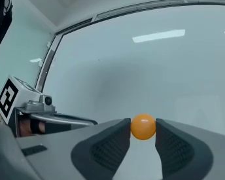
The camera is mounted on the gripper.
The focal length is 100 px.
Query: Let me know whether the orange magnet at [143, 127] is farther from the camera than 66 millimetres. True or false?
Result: True
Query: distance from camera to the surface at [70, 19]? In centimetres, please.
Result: ~145.2 centimetres
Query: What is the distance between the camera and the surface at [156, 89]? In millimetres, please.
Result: ~264 millimetres
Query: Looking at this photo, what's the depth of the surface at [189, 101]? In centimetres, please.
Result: ~21.1 centimetres
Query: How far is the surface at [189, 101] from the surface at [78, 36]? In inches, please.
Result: ~24.6 inches
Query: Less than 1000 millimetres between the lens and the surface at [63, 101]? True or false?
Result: True
